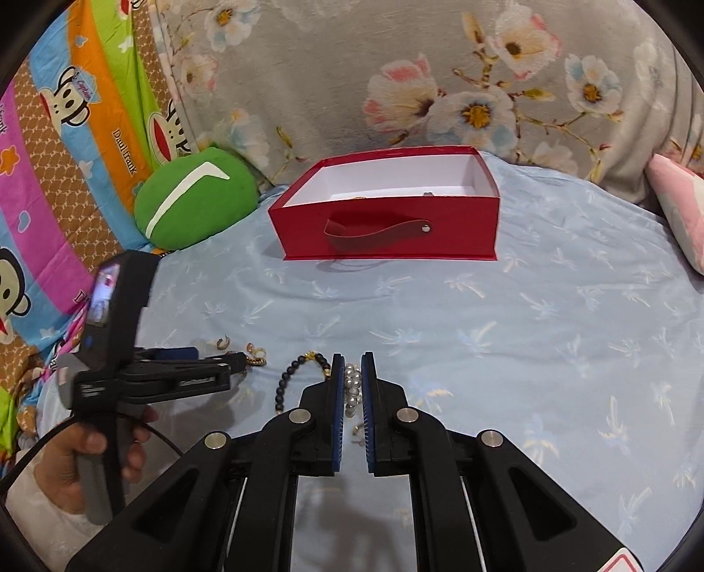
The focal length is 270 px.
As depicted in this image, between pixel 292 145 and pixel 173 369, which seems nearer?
pixel 173 369

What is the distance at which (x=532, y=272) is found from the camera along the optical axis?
0.30 meters

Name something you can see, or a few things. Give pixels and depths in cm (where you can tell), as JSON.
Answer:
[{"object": "green cushion", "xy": [196, 198], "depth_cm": 58.1}, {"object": "pearl string", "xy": [352, 387]}, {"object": "floral blanket", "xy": [440, 66]}, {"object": "pink pillow", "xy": [678, 206]}, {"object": "red drawer box", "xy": [387, 206], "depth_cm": 32.7}]

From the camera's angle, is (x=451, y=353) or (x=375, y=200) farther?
(x=375, y=200)

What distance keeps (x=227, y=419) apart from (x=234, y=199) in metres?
0.59

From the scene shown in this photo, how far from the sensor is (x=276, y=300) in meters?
0.35

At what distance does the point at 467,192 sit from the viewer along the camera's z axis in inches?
18.90

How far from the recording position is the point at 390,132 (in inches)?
21.92

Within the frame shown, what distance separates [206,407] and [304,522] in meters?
0.15

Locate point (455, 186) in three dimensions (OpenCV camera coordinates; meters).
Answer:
(0.209, -0.225, 0.503)

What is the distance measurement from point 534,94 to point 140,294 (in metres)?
0.72

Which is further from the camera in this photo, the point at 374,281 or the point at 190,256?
the point at 190,256

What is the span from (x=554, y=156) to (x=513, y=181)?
187mm

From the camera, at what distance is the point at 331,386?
0.320ft

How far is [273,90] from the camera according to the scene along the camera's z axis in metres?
0.50

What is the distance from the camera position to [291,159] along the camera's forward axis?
0.66m

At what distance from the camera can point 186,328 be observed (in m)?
0.34

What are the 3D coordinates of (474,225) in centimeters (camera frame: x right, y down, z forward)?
(15.2, -8.9, 31.1)
